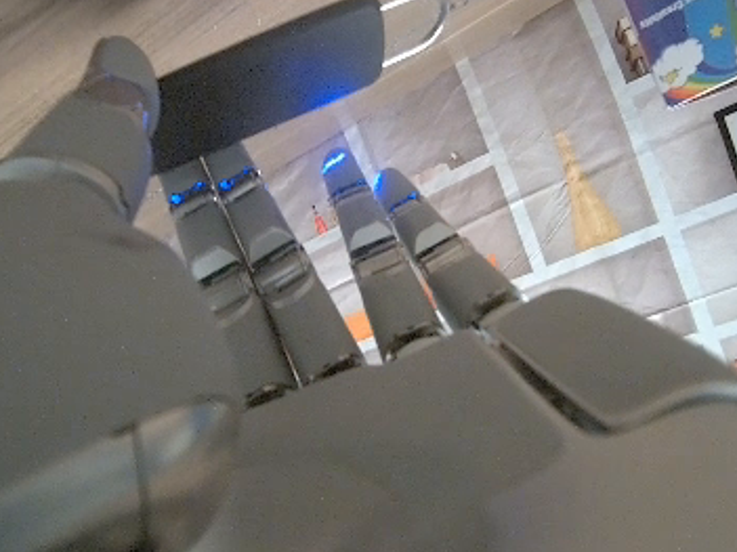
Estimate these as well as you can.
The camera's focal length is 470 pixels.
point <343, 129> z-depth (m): 0.647
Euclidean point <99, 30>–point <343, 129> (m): 0.494
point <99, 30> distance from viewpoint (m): 0.168
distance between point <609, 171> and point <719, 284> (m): 0.187
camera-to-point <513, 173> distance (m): 0.646
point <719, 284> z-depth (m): 0.633
